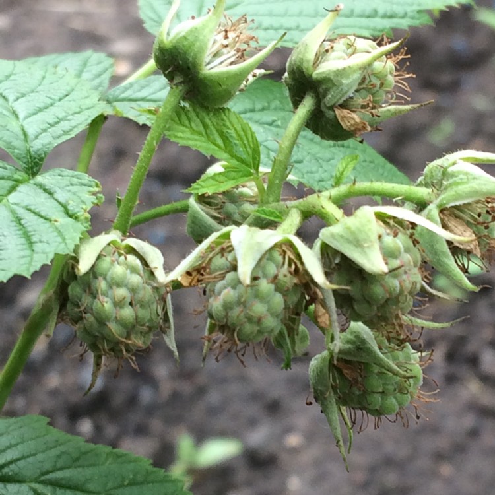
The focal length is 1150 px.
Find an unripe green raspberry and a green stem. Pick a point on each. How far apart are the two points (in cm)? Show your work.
Unripe green raspberry: pixel (117, 303), depth ≈ 13.4 cm
Green stem: pixel (146, 159), depth ≈ 14.1 cm
Offset in the image plane ≈ 1.8 cm
Depth offset = 14.1 - 13.4 = 0.7 cm
Distance = √(offset in the image plane² + depth offset²) = √(1.8² + 0.7²) = 1.9 cm
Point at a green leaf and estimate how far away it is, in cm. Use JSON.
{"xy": [308, 146], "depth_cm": 17.2}
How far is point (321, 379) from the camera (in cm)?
14.7
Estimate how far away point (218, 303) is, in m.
0.13
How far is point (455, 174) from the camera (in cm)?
13.8
